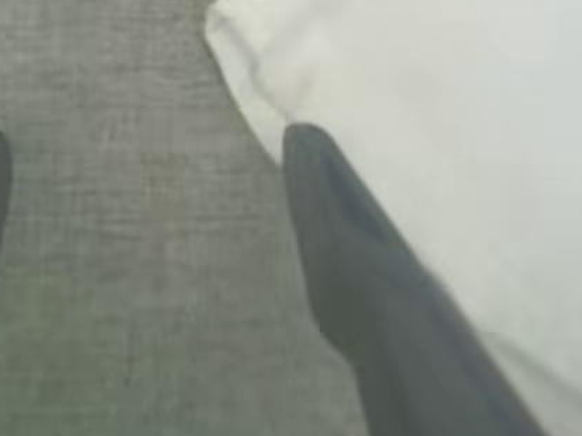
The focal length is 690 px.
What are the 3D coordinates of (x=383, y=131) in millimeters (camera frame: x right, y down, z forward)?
(17, -16, 129)

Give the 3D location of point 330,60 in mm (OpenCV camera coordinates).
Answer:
(7, -29, 127)

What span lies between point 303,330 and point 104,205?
4.0cm

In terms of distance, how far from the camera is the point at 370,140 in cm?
12.8

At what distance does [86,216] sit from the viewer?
0.376 feet

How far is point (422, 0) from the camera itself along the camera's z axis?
13.2cm

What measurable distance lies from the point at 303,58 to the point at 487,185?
4.1cm

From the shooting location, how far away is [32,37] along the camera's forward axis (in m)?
0.113

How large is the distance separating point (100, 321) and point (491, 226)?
0.234ft

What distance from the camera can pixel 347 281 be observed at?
0.084 metres

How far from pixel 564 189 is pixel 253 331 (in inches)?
2.51

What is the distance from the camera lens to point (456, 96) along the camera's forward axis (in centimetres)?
13.3

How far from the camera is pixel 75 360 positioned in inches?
4.49

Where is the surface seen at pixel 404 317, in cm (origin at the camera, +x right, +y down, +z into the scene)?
(1.1, 1.0, 7.7)

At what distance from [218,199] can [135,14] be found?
37 mm

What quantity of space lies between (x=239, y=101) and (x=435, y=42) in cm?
4.0

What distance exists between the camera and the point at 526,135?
0.137m

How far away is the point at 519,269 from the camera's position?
0.437 feet
